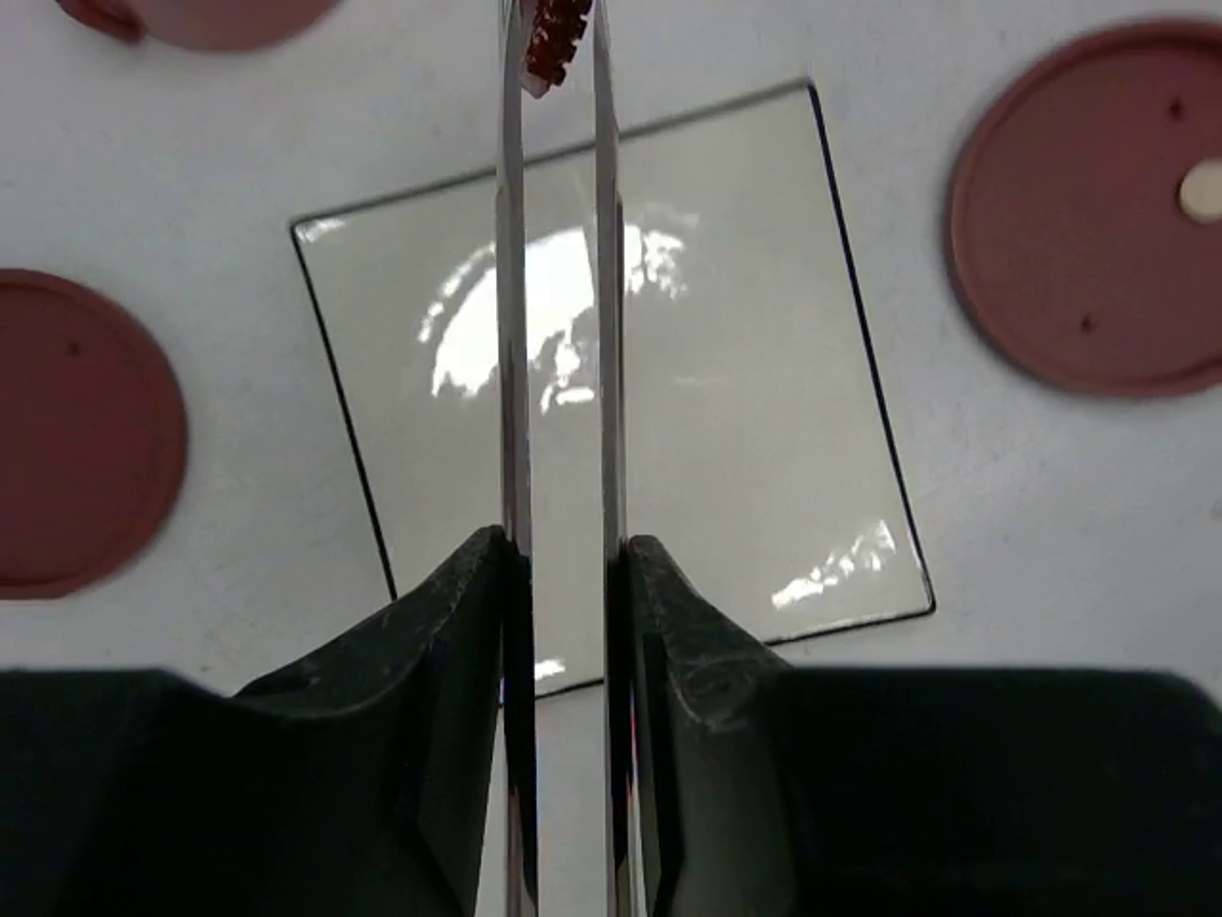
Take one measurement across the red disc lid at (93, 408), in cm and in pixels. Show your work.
Real size ~ 12.7 cm
Edge pixels: (93, 293), (93, 581)
Apparent size = 581 - 293 = 288 px
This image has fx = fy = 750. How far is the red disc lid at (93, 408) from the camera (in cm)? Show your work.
Depth = focal length * real size / apparent size = 750 * 12.7 / 288 = 33.1 cm
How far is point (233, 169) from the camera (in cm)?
32.6
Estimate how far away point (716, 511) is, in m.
0.31
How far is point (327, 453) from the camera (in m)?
0.33
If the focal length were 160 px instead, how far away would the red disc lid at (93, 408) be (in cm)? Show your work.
Depth = focal length * real size / apparent size = 160 * 12.7 / 288 = 7.1 cm
